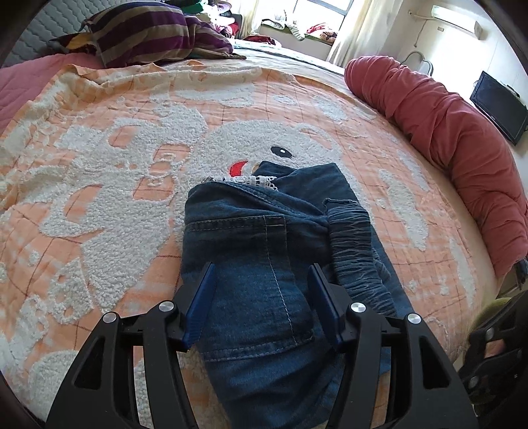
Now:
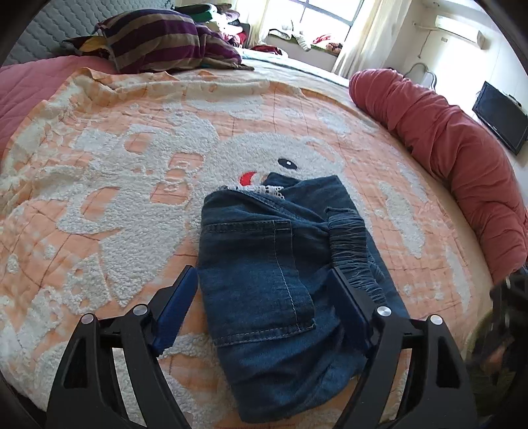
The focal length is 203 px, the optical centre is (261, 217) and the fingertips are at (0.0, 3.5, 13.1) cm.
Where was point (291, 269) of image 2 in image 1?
[286, 272]
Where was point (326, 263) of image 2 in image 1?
[326, 263]
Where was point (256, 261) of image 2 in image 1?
[246, 264]
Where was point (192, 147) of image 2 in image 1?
[179, 138]
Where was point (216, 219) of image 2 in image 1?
[200, 216]
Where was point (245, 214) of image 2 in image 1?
[232, 209]
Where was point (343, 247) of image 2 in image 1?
[345, 245]
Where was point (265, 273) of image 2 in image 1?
[256, 278]
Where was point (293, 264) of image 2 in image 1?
[288, 266]
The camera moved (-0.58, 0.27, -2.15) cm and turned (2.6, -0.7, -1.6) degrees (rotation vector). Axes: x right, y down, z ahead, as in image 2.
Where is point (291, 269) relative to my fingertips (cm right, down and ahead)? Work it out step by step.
Same point in image 1: (286, 272)
Lens distortion: small
Corrected for the turn = (286, 272) rotated by (-2.6, 0.7, 1.6) degrees = (287, 283)
Shift in y = 283 - 269 = 14 px
Pixels from centre = 283 - 217 = 66 px
Depth = (focal length · move down - pixels from centre · move ahead) / shift = (203 · 0.27 - 66 · (-2.15)) / 14 = (54.81 - (-141.9)) / 14 = 196.71 / 14 = 14.1 cm
Right of the camera = (x - centre x) · depth / focal length = (291 - 261) · 14.1 / 203 = 2.1 cm
Down from the camera = (y - centre y) · depth / focal length = (269 - 217) · 14.1 / 203 = 3.6 cm
Offset = (right, down, depth) - fingertips = (2.1, 3.6, 14.1) - (0.0, 3.5, 13.1) = (2.1, 0.1, 1.0) cm
Would the fingertips close on that exact spot? maybe
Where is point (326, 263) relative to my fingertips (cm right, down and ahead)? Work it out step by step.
Same point in image 1: (326, 263)
Lens distortion: small
Corrected for the turn = (326, 263) rotated by (-2.6, 0.7, 1.6) degrees = (328, 275)
Shift in y = 275 - 263 = 12 px
Pixels from centre = 275 - 217 = 58 px
Depth = (focal length · move down - pixels from centre · move ahead) / shift = (203 · 0.27 - 58 · (-2.15)) / 12 = (54.81 - (-124.7)) / 12 = 179.51 / 12 = 15.0 cm
Right of the camera ≈ 5.0 cm
Down from the camera ≈ 3.6 cm
Offset = (right, down, depth) - fingertips = (5.0, 3.6, 15.0) - (0.0, 3.5, 13.1) = (5.0, 0.1, 1.9) cm
Would the fingertips close on that exact spot? no
